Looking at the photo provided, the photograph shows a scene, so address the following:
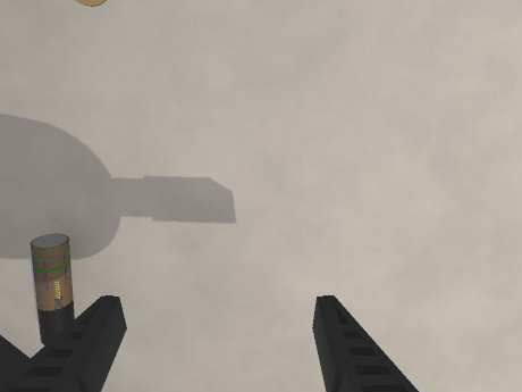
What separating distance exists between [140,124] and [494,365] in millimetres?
269

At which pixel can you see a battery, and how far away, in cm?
(52,284), 17.1 cm

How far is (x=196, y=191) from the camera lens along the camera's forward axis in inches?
6.77

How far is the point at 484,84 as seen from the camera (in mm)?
155

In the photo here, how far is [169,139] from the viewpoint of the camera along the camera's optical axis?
6.41 inches

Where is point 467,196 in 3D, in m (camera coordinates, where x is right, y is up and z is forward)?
(0.116, 0.001, 0.173)

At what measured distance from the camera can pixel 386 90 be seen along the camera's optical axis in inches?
6.11

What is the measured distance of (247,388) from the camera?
0.215m

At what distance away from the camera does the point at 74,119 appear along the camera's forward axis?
0.523ft

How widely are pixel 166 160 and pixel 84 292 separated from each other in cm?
10.3

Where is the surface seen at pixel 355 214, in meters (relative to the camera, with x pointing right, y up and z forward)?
(0.054, -0.010, 0.176)

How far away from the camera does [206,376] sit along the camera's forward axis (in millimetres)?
212

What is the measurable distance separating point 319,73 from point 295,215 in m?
0.078

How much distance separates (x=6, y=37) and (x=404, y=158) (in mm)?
216

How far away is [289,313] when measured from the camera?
197 millimetres
